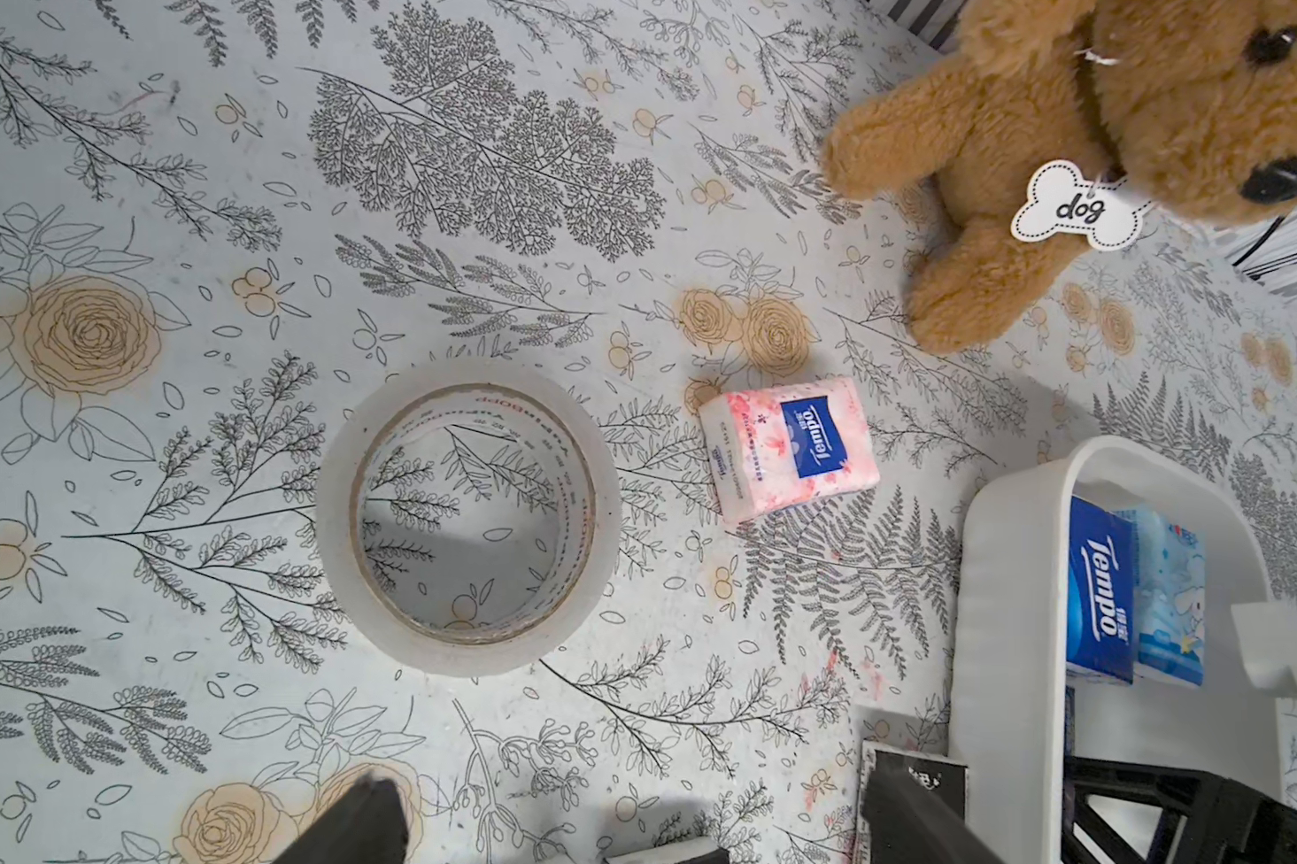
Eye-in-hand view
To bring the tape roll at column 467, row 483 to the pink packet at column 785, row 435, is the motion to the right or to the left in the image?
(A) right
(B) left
A
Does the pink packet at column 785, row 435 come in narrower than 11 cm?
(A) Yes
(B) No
A
